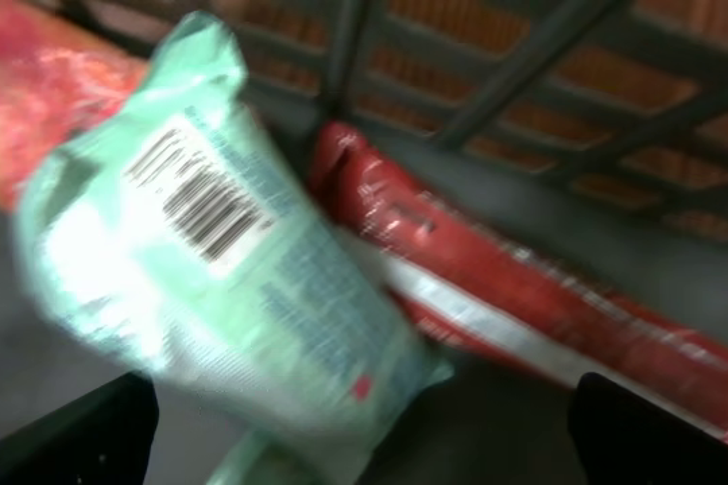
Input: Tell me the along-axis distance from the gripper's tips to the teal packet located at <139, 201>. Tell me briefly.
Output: 10 millimetres ahead.
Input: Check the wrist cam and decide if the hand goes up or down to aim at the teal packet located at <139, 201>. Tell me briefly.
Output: Up, in its own frame.
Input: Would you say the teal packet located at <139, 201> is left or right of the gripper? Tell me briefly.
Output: From what I can see, left.
